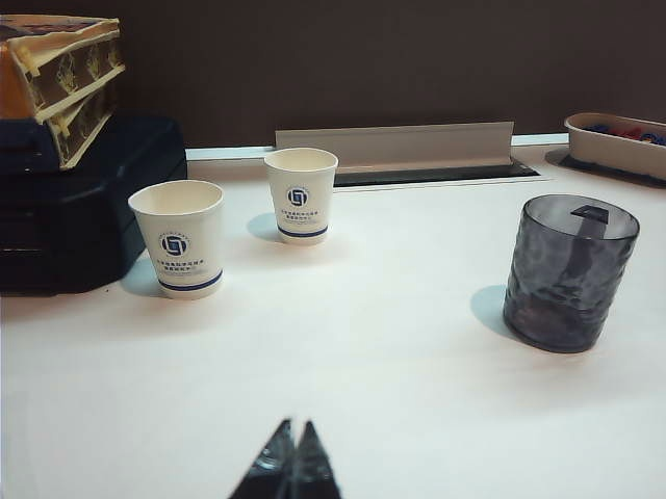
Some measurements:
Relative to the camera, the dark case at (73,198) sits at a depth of 38.4 centimeters.
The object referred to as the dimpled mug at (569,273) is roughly 12.4 centimeters long.
